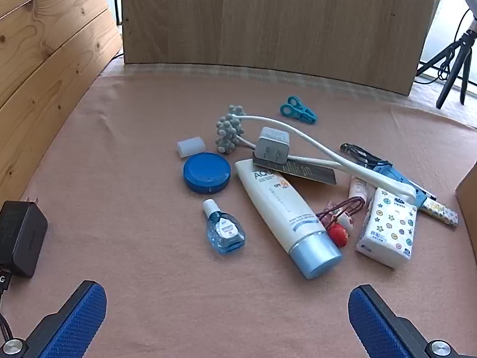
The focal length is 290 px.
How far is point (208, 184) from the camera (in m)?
0.29
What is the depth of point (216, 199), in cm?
29.9
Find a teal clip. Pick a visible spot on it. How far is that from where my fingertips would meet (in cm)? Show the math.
Where the fingertips would meet: at (227, 274), depth ≈ 13.1 cm
Teal clip: at (296, 109), depth ≈ 38.0 cm
Forward = object depth - fingertip depth = 38.0 - 13.1 = 24.9 cm
Right of the fingertips ≈ 9.3 cm
Down from the fingertips ≈ -15.4 cm
Distance = sqrt(forward^2 + right^2 + down^2) = sqrt(24.9^2 + 9.3^2 + (-15.4)^2) = 30.7 cm
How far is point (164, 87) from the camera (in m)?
0.42
